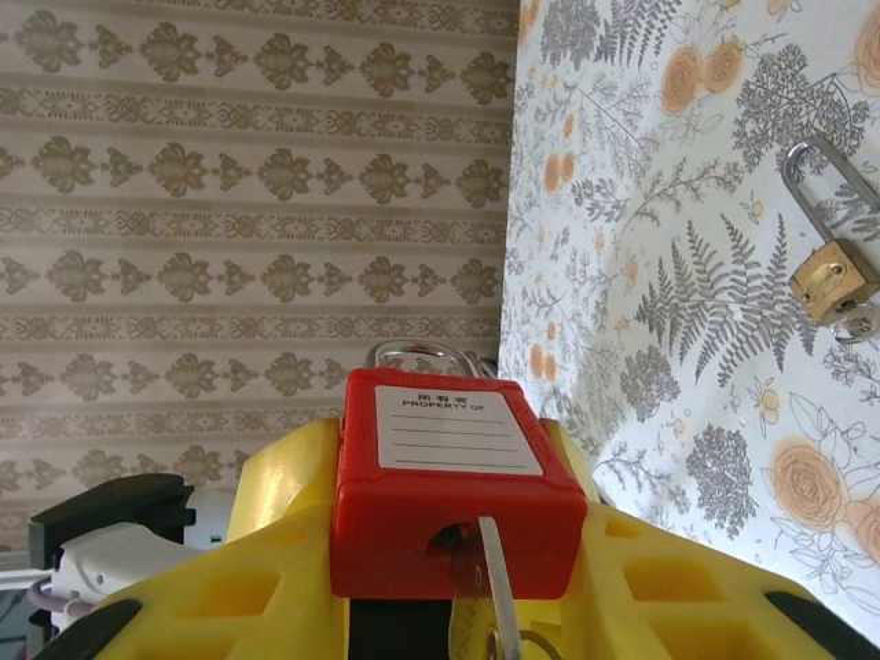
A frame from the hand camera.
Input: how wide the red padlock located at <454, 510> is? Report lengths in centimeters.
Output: 3.7
